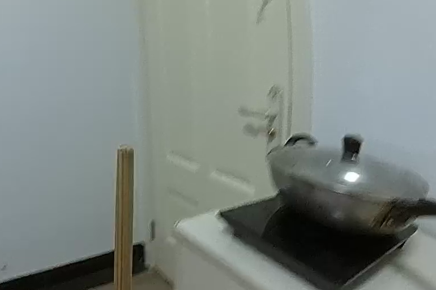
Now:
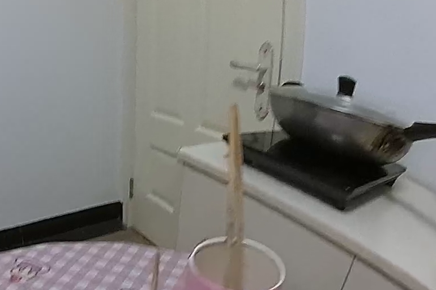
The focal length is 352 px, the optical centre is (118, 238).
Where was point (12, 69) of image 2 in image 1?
[26, 118]
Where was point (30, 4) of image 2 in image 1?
[39, 51]
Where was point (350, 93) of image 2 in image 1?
[356, 154]
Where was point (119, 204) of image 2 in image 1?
[140, 246]
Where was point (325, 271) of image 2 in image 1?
out of view
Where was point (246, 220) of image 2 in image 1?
out of view
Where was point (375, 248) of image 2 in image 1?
out of view
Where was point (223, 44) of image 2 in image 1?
[233, 88]
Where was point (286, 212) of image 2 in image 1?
out of view
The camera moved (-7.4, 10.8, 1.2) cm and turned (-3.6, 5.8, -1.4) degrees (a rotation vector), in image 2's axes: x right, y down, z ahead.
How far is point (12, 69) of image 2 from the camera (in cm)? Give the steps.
Match in image 1: (26, 118)
Lens distortion: too large to triangulate
Depth ~ 138.2 cm
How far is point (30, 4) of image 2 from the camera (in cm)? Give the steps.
Match in image 1: (39, 51)
Lens distortion: too large to triangulate
Depth ~ 126.3 cm
